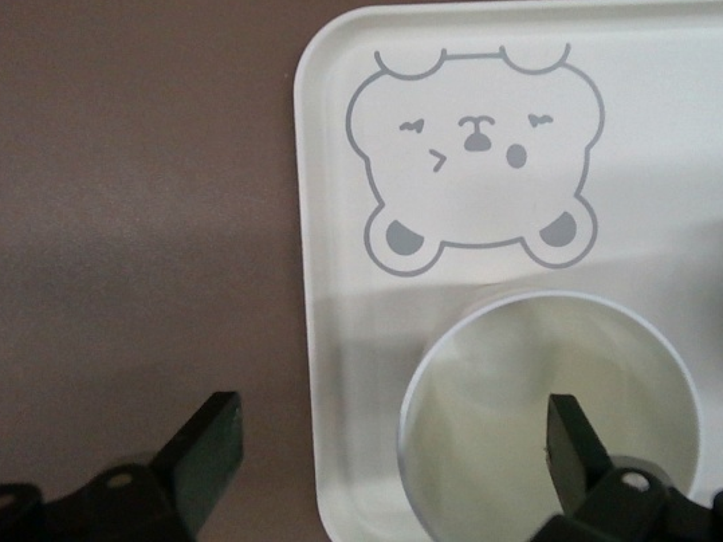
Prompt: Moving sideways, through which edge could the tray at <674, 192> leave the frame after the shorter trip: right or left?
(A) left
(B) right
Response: B

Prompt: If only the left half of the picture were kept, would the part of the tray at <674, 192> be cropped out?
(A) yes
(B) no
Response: A

